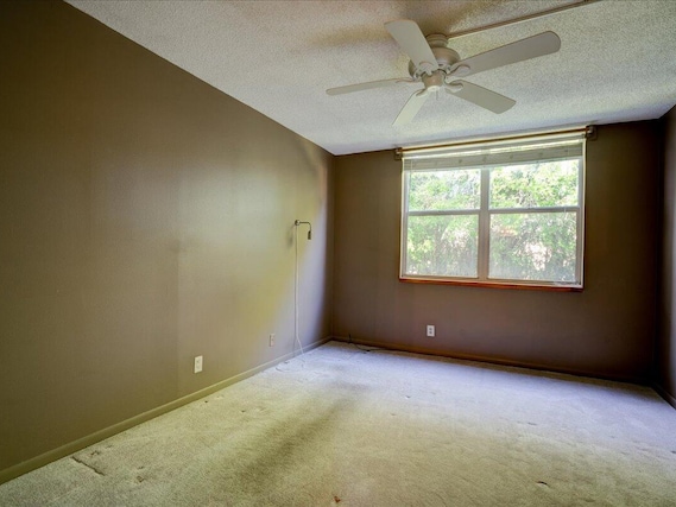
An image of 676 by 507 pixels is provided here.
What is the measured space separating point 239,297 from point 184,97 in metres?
1.63

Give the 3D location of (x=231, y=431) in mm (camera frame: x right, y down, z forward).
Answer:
(-680, 1132, 2261)

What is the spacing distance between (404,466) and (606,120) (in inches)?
138

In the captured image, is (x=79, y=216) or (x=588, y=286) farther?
(x=588, y=286)

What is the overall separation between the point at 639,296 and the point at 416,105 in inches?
112

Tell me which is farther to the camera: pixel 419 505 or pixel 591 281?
pixel 591 281

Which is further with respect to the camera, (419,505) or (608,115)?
(608,115)

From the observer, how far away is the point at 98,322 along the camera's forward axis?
81.6 inches

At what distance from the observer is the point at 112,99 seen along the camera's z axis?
213 cm

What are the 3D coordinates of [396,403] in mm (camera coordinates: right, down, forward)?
(449, 1159, 2777)

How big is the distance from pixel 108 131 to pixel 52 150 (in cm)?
34

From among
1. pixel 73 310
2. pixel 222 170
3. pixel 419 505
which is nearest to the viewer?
pixel 419 505

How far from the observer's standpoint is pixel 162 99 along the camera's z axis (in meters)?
2.42

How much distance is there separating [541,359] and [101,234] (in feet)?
13.2

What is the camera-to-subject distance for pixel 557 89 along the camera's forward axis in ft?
9.03

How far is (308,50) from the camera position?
2.26 meters

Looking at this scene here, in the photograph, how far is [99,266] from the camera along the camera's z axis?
207 cm

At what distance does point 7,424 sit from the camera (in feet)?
5.60

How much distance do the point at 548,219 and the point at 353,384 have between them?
2.57 meters

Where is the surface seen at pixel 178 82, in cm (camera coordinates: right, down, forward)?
(-114, -122, 253)

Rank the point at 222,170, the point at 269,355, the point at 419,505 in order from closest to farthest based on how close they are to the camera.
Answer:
the point at 419,505 → the point at 222,170 → the point at 269,355

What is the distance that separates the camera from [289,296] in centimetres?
382

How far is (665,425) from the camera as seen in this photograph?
99.5 inches
